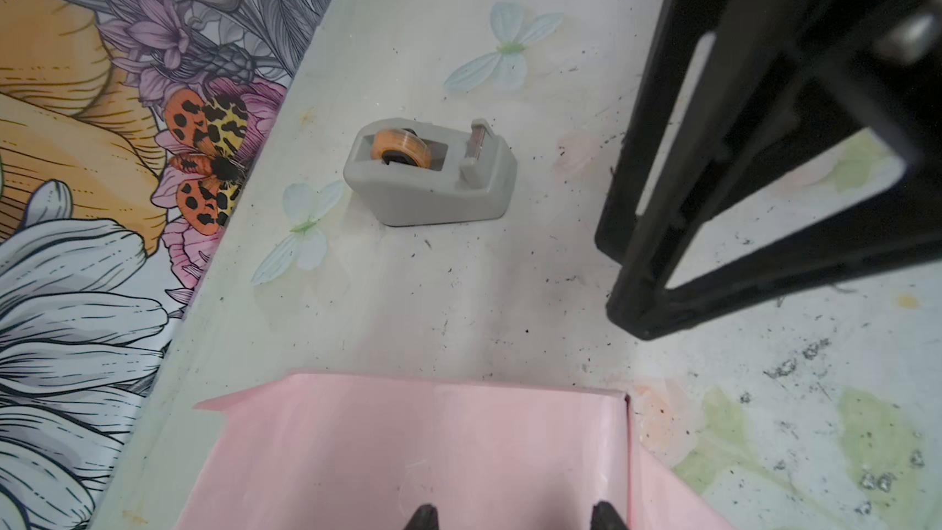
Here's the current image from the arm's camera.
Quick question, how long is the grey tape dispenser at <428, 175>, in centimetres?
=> Approx. 12.5 cm.
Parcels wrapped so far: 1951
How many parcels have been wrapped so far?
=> So far, 1951 parcels have been wrapped.
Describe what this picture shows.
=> A grey tape dispenser sits on a pale, speckled surface with a faint floral pattern, with a pink paper-like object in front, a black frame-like part at the upper right and a bold flower and butterfly print on the left.
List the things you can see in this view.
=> tape dispenser, pink paper-like object, black frame-like part, floral-patterned surfaces, gripper tips
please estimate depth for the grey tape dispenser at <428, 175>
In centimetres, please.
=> Approx. 25.7 cm.
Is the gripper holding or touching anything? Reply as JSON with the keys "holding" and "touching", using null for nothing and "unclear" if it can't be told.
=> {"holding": null, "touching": "unclear"}
